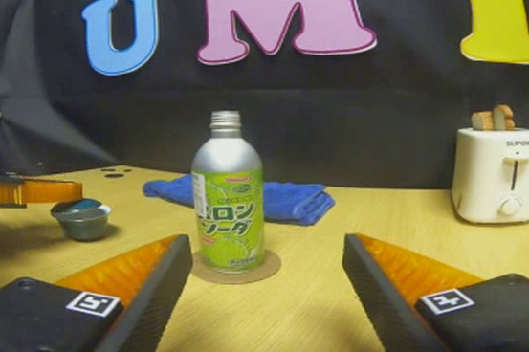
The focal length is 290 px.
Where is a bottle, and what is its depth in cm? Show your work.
Location: (227, 165)
Endpoints: (193, 193), (262, 191)
Span in pixels = sqrt((262 - 193)^2 + (193 - 191)^2) = 69 px
True span ≈ 5.8 cm
Depth = focal length * true span / span in pixels = 290 * 5.8 / 69 = 24.4 cm
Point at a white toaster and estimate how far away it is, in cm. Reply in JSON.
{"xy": [503, 158], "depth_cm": 25.9}
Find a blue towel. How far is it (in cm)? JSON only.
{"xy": [298, 204], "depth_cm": 38.1}
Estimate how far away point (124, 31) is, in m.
0.61
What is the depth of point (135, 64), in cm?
61.5
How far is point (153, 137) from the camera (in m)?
0.68
